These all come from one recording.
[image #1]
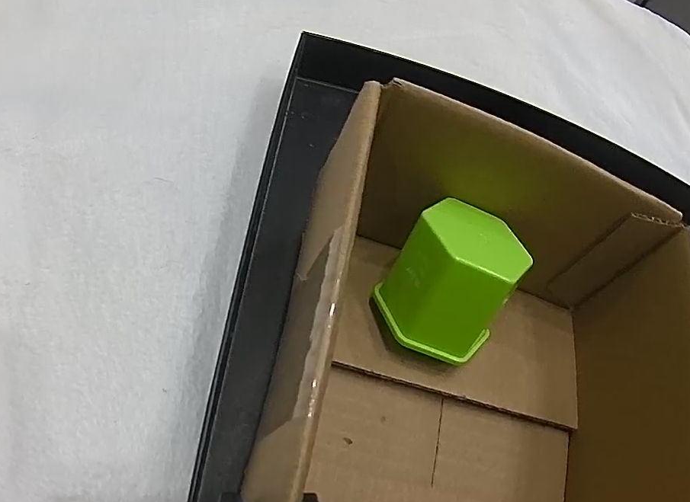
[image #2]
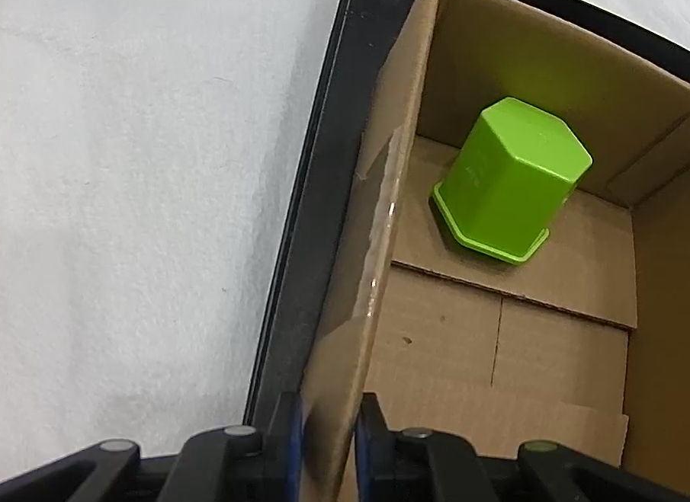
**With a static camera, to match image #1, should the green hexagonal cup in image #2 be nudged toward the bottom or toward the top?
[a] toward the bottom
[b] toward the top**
a

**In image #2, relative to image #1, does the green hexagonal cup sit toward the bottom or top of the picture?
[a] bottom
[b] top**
b

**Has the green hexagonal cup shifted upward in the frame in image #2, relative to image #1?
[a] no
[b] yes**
b

